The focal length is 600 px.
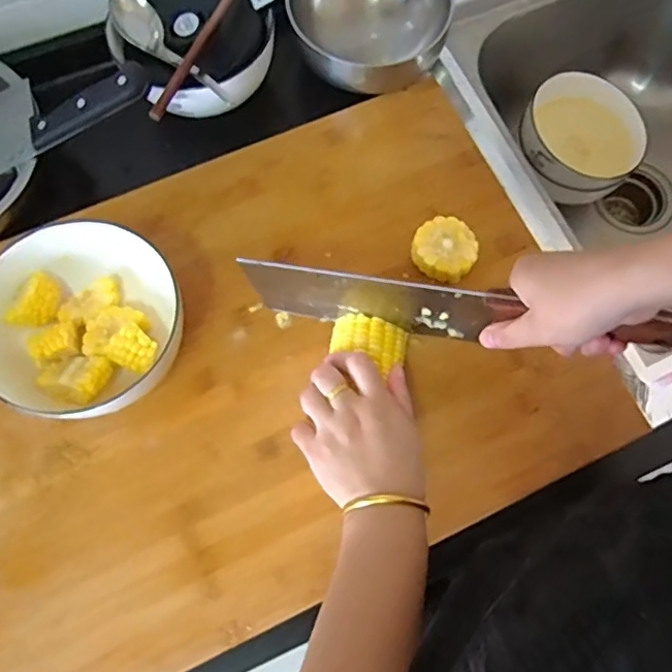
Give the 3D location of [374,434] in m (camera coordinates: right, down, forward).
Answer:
(0.026, 0.066, 0.403)

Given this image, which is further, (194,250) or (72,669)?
(194,250)

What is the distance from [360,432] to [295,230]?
212 mm

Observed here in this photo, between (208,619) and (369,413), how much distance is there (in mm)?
197

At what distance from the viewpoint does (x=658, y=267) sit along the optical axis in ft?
0.992

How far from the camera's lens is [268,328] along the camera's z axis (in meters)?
0.512

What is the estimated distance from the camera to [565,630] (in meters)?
0.175

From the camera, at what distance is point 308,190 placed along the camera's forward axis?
55.5cm

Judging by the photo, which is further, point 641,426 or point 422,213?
point 422,213

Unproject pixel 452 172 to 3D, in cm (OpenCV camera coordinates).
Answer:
(10.8, -15.1, 55.8)

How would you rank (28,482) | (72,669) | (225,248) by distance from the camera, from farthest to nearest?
(225,248) → (28,482) → (72,669)

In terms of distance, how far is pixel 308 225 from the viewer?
0.540 meters

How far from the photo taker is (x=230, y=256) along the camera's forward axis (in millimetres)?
531

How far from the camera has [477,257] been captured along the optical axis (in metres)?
0.513

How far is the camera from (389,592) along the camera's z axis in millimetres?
347

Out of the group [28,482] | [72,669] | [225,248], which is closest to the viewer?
[72,669]

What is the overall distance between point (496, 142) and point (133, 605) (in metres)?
0.511

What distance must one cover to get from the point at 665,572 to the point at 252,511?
33.9cm

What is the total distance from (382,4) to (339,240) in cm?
25.1

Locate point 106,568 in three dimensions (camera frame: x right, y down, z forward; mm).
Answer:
(-171, 174, 455)

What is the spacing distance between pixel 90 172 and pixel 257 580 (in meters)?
0.399

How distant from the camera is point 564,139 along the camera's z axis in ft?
2.421

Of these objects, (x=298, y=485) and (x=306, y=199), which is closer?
(x=298, y=485)
